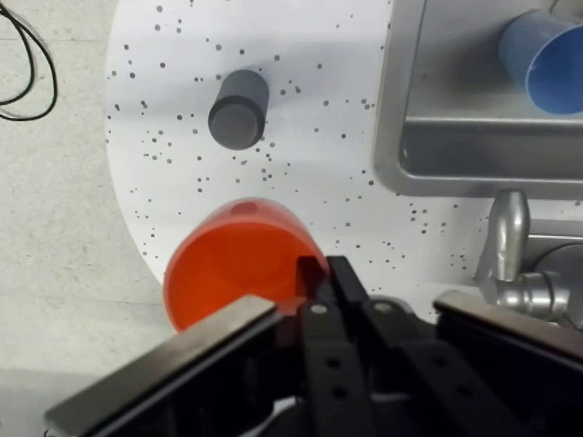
Operator: If every pixel's y is replaced by the image height minus y, which side of the blue cup does the dark grey cylinder at pixel [240, 106] land on, left or right?
Options: left | right
Robot: left
Operator: Reading the image from its left edge, does the blue cup come later than the dark grey cylinder at pixel [240, 106]?
Options: no | yes
Robot: yes
